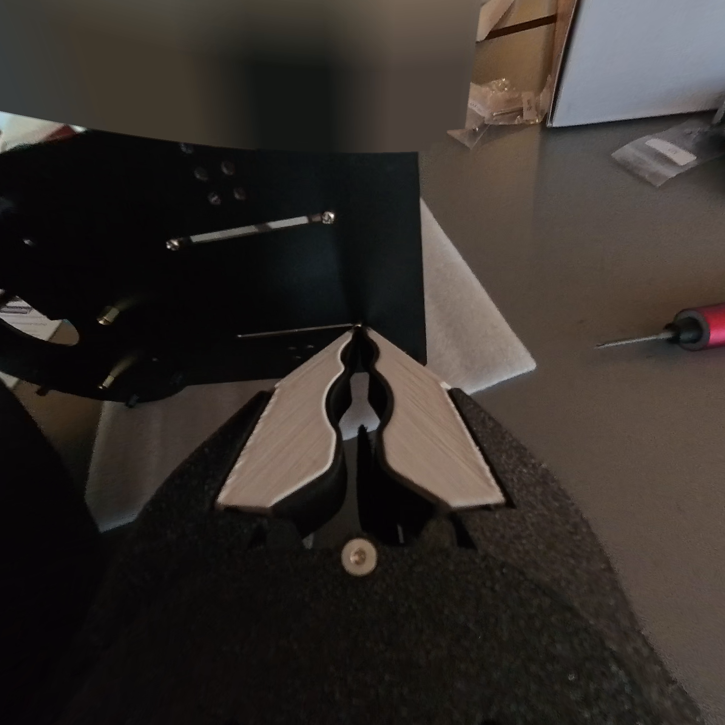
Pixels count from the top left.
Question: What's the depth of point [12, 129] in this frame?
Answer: About 19.2 in.

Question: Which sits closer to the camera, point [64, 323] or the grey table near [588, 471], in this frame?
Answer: The grey table near [588, 471].

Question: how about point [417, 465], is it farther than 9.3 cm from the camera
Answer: No.

